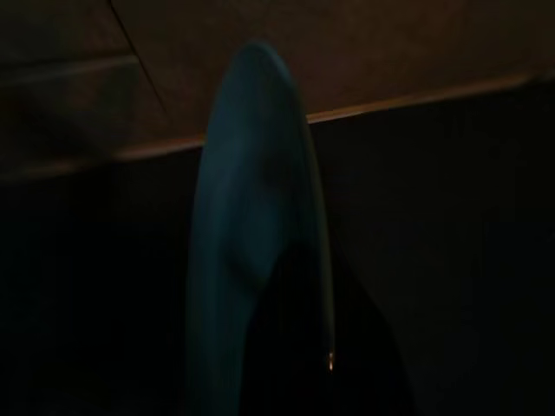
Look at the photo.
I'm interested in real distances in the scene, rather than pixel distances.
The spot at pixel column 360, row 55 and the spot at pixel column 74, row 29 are 32 centimetres apart.
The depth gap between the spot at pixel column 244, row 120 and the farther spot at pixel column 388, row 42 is 29 centimetres.
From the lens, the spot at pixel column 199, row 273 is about 21 centimetres away.
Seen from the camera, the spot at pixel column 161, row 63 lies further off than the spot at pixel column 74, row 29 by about 7 centimetres.
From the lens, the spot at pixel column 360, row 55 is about 45 centimetres away.
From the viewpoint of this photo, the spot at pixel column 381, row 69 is 50 centimetres away.
